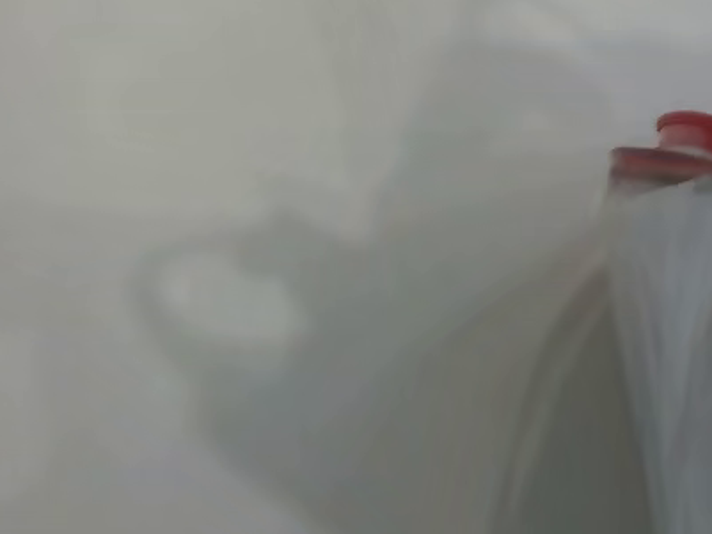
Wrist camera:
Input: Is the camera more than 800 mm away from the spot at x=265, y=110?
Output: nope
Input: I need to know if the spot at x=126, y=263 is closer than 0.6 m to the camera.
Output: yep
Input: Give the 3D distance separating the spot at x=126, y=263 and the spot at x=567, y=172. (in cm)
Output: About 15.2 cm, straight-line.
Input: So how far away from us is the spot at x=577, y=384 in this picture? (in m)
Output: Estimated at 0.324 m.
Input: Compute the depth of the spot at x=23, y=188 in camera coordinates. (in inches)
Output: It's 12.7 in away.
